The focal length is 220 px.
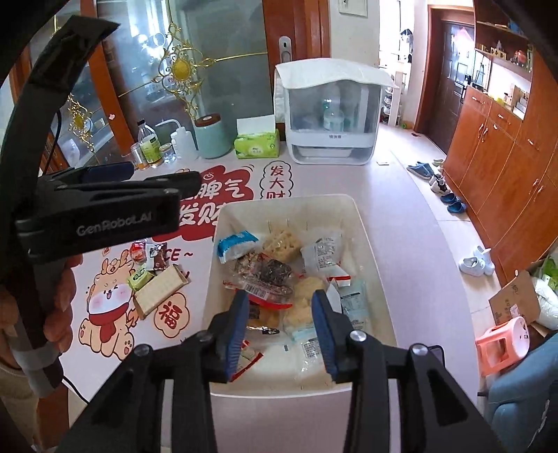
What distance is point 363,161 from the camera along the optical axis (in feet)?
1.848

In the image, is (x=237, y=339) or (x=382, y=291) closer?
(x=237, y=339)

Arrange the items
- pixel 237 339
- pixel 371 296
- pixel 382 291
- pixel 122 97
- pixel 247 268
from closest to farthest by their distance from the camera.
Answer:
pixel 237 339 → pixel 382 291 → pixel 371 296 → pixel 247 268 → pixel 122 97

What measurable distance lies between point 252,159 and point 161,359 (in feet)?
2.086

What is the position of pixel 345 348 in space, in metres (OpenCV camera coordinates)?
(0.026, 0.043, 0.074)

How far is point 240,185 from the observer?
549 millimetres

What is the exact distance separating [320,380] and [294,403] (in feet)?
0.177

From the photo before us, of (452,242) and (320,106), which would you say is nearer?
(320,106)

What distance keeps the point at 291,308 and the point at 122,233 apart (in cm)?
24.8

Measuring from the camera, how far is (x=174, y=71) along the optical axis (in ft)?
1.586

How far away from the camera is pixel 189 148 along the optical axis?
644 mm

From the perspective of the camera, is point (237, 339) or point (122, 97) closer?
point (237, 339)

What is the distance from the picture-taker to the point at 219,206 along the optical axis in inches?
19.96

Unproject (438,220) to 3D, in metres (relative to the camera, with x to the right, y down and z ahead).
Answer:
(1.256, -0.151, 1.344)

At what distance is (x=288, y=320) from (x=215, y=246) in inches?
6.15

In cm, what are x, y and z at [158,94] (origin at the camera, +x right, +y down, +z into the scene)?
(-44.1, -52.5, 54.6)

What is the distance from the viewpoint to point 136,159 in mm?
655

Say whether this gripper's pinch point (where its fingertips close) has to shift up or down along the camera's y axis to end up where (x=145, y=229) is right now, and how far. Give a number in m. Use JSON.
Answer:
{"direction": "up", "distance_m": 0.041}

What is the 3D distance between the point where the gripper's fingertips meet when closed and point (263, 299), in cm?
17.5

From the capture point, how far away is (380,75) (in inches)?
14.53

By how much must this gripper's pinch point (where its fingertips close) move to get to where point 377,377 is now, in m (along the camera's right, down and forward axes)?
(0.031, 0.009, -0.075)

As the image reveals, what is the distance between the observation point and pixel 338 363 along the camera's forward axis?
0.068 meters

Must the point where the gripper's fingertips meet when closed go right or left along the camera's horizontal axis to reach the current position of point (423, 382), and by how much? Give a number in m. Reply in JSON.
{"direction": "right", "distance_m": 0.049}

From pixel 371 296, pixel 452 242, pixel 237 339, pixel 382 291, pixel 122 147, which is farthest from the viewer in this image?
pixel 452 242

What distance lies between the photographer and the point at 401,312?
12.32 inches

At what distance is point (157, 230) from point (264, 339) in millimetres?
236

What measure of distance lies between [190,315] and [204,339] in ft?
1.017
